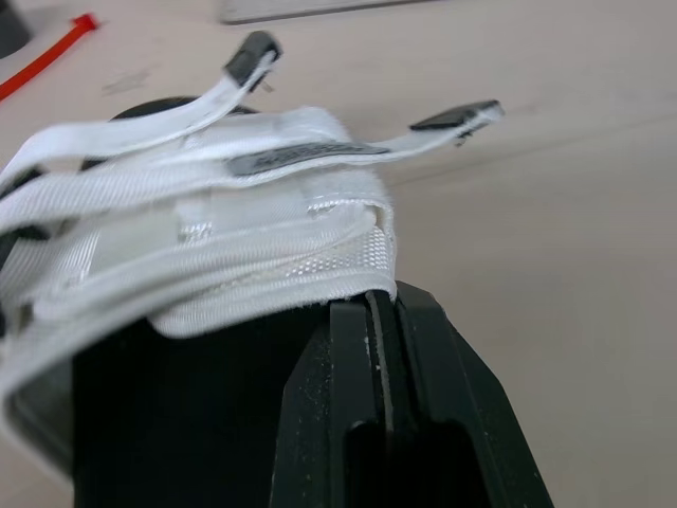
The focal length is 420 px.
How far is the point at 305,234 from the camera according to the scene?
0.290 ft

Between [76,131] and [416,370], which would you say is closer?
[416,370]

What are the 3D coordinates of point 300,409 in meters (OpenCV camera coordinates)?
(-0.006, 0.022, 0.061)

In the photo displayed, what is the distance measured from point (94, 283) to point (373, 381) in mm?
56

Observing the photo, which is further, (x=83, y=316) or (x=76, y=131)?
(x=76, y=131)

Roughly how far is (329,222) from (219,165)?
0.03 meters

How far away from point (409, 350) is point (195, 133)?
0.253 feet

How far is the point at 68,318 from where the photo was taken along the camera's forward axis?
3.05 inches

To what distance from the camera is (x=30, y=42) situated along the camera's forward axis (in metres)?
0.32

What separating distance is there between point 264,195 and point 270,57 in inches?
2.12

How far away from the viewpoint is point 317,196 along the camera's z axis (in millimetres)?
93

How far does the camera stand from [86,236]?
0.08 metres

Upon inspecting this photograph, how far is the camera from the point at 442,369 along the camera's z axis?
0.06 metres

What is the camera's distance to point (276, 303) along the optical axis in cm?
8.5

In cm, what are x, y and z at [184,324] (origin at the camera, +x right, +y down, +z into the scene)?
(-3.2, 1.4, 8.6)

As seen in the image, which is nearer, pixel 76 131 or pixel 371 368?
pixel 371 368

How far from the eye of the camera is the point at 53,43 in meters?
0.32

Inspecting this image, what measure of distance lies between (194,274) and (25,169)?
0.168 feet

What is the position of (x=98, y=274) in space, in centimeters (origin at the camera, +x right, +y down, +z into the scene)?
(-4.6, 0.3, 7.8)

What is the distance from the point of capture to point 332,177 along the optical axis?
0.10m

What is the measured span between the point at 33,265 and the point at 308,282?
2.15 inches
